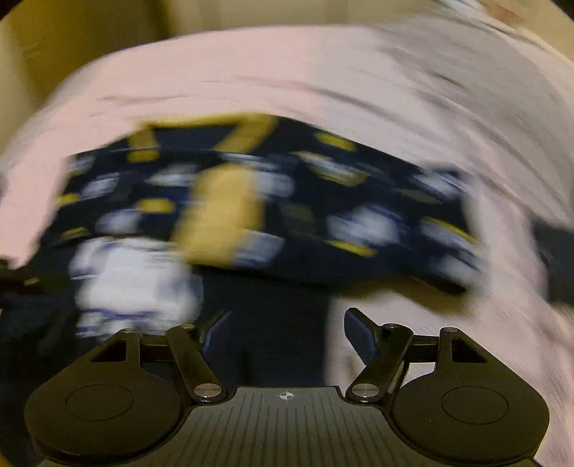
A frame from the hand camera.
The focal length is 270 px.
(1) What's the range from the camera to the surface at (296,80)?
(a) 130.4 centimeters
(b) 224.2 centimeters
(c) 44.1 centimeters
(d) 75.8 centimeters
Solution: (c)
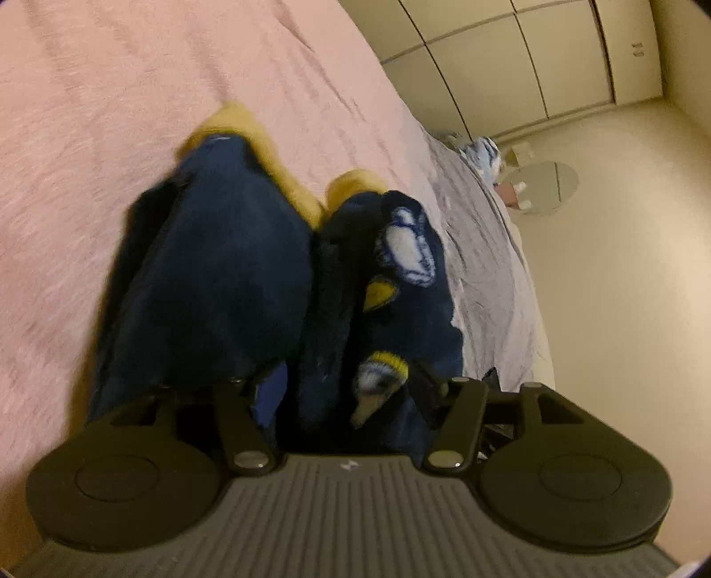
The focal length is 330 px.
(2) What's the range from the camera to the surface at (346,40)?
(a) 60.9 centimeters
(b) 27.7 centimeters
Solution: (a)
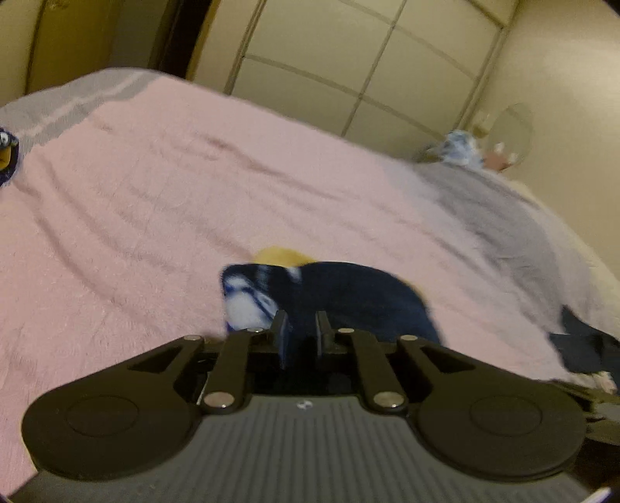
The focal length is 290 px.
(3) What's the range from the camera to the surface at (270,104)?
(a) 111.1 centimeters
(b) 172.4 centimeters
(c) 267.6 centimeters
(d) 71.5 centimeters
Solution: (b)
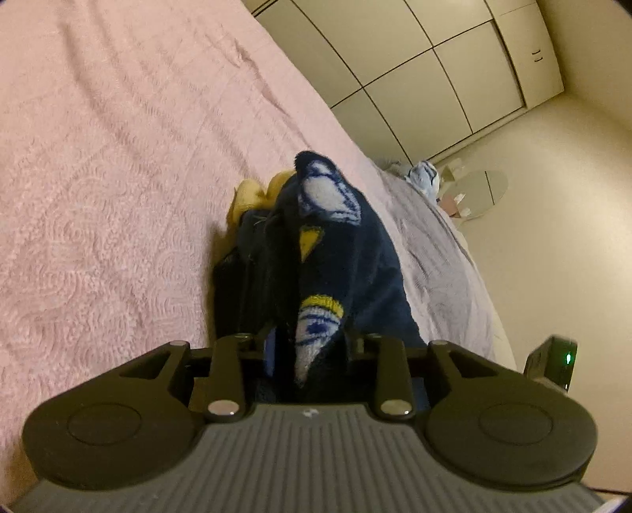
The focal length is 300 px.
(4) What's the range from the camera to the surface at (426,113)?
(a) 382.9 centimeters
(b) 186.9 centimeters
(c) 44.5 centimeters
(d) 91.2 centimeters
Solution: (b)
